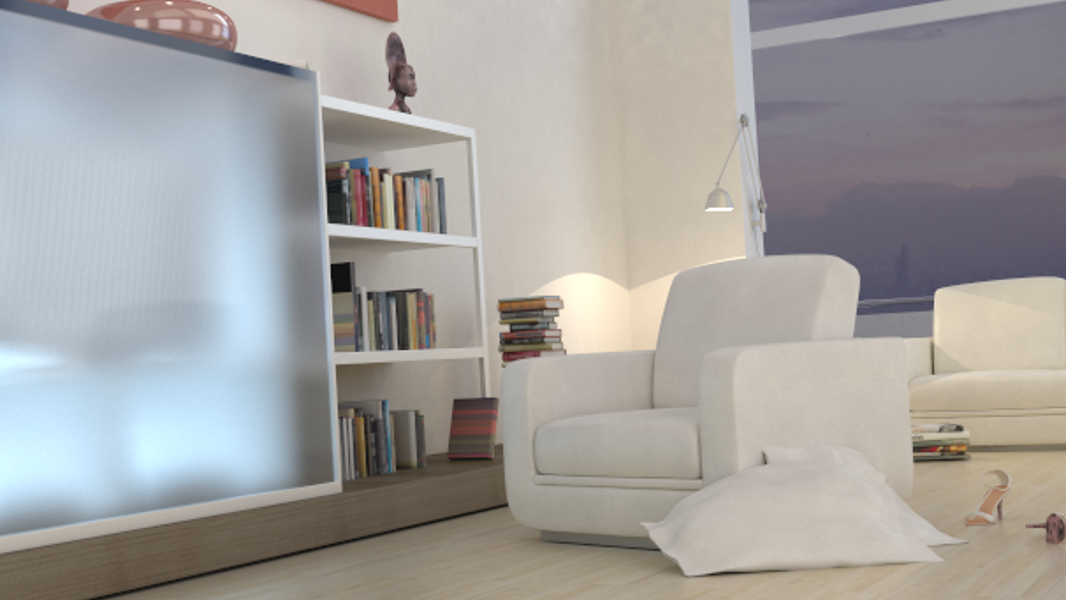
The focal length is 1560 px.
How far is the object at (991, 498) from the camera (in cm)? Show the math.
Edges: (1001, 469), (976, 525)
True span: about 18.9 cm
Apparent span = sqrt((1001 - 976)^2 + (525 - 469)^2) = 61 px
Depth = focal length * true span / apparent span = 1560 * 18.9 / 61 = 483.3 cm
